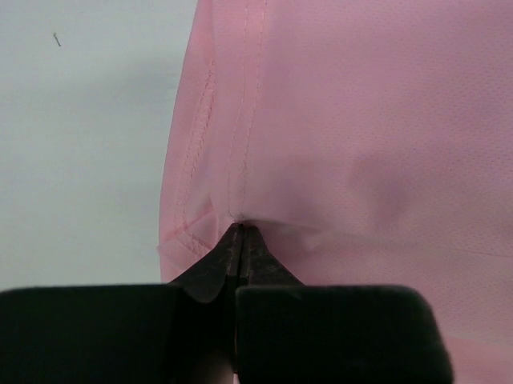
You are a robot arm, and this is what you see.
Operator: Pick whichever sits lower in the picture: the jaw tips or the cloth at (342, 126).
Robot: The jaw tips are lower in the picture.
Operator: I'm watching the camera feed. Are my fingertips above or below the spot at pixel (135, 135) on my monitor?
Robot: The fingertips appear below the spot at pixel (135, 135) in the frame.
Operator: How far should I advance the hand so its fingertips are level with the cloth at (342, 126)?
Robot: The cloth at (342, 126): 1.1 cm.
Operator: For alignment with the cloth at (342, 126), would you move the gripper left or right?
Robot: Confirmed: right.
